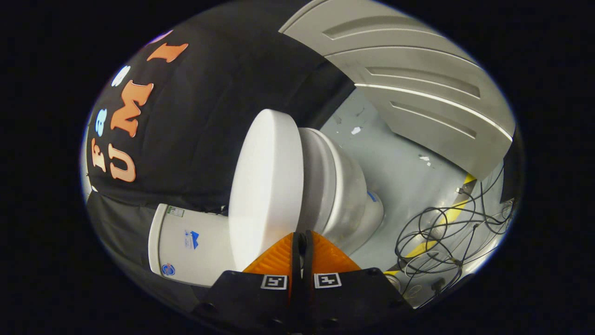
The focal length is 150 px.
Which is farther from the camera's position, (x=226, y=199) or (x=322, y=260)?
(x=226, y=199)

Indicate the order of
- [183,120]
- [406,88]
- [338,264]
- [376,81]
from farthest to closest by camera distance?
[183,120], [376,81], [406,88], [338,264]

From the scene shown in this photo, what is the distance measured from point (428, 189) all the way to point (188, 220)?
2.879 feet

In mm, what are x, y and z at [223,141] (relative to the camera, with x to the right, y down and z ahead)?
(-488, -228, 841)

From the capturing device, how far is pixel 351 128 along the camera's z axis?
0.772 metres

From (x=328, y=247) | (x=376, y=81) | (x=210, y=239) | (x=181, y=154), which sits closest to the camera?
(x=328, y=247)

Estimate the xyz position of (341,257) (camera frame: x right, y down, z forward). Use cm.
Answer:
(2.9, 7.0, 9.1)

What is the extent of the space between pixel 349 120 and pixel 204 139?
87.3 cm

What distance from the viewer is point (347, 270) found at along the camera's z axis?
75 mm

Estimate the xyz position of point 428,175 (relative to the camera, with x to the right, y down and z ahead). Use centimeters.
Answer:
(45.3, 0.6, 40.6)

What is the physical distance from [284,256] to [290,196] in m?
0.065

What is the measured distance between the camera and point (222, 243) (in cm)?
43.4

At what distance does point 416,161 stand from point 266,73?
892 mm

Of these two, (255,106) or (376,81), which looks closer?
(376,81)

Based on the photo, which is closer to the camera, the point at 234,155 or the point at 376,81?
the point at 376,81

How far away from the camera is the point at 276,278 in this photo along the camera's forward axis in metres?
0.063

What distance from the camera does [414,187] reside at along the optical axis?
0.440 meters

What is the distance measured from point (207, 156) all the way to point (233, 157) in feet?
0.589

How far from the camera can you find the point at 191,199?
1.006 metres

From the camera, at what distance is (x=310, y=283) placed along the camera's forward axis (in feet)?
0.209

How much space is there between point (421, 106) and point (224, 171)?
1.121 metres

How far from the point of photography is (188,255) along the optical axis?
0.308 metres

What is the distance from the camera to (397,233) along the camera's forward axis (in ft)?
1.404
